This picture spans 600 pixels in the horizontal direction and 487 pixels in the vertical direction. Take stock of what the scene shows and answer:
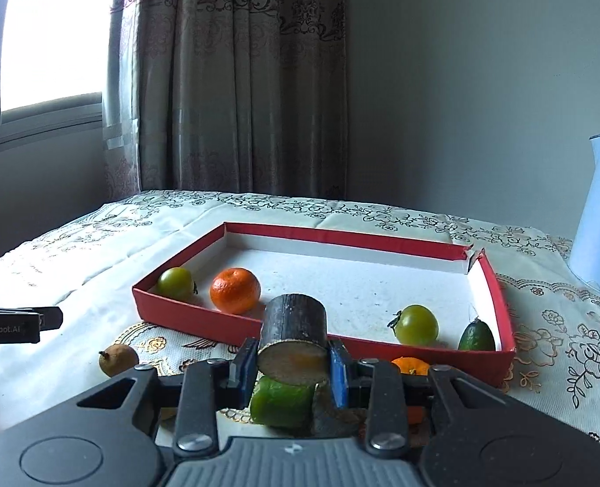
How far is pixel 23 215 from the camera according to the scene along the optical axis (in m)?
0.685

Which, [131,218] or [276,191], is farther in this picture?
[276,191]

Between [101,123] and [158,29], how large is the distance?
329mm

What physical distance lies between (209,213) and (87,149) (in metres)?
0.565

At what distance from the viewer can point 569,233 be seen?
766mm

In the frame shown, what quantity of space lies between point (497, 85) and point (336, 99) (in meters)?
0.643

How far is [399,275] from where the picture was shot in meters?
0.352

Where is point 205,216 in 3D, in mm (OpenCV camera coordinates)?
(-160, -47, 542)

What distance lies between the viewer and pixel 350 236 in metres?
0.386

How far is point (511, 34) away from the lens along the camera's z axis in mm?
732

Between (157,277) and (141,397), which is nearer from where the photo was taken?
(141,397)

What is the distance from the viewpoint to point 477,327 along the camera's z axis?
207 millimetres

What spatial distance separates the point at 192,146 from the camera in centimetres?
81.8

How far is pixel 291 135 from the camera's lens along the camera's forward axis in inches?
46.32

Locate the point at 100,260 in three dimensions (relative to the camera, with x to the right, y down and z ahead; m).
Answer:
(-0.270, 0.019, 0.388)

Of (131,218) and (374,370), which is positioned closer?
(374,370)

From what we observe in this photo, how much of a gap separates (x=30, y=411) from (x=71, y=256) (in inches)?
11.95
